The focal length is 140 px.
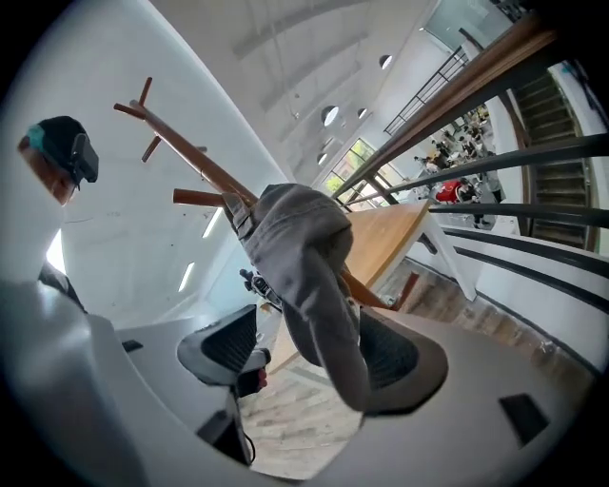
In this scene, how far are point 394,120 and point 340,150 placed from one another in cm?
225.9

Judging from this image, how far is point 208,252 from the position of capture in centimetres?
348.9

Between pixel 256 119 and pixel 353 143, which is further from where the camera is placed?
pixel 353 143

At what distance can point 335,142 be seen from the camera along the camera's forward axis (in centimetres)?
431.6

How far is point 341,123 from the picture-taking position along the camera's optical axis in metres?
3.868

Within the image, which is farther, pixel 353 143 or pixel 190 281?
pixel 353 143

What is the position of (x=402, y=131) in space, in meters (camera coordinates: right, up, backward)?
(0.267, 0.301, -0.290)

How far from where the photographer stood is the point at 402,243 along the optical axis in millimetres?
343

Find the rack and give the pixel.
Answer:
(189, 153)

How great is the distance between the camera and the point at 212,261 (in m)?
3.681

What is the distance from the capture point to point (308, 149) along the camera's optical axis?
4016 millimetres

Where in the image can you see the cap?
[305,256]

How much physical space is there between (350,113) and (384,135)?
153.0 centimetres

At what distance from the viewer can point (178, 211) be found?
86.63 inches

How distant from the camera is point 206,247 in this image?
3.343m

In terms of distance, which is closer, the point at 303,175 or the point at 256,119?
the point at 256,119

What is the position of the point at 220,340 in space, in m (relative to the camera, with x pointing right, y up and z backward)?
(-0.041, -0.048, -0.055)

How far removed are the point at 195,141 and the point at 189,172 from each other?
1.870 ft

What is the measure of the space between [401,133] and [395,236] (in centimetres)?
29.8
